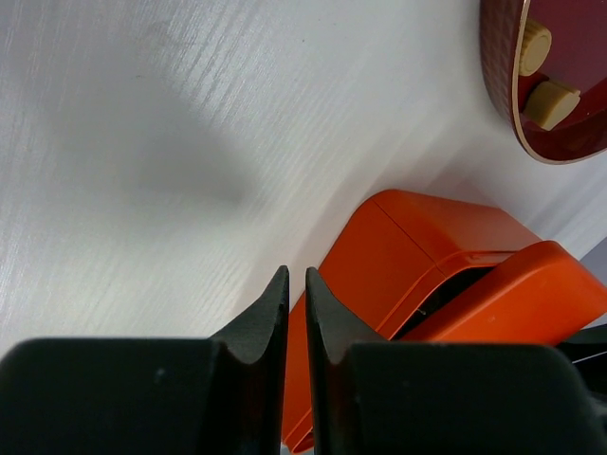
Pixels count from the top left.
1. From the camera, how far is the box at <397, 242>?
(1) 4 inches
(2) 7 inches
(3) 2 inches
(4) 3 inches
(2) 7 inches
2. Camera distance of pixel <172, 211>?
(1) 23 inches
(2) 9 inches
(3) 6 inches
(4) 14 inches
(3) 6 inches
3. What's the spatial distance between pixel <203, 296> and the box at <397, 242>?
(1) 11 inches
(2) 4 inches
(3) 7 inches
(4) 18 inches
(2) 4 inches
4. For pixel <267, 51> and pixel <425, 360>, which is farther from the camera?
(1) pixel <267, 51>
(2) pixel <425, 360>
(1) pixel <267, 51>
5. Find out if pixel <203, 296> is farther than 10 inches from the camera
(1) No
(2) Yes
(1) No
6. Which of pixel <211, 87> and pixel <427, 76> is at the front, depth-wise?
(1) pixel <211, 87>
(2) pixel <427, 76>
(1) pixel <211, 87>
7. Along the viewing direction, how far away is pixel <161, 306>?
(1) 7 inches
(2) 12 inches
(1) 7 inches
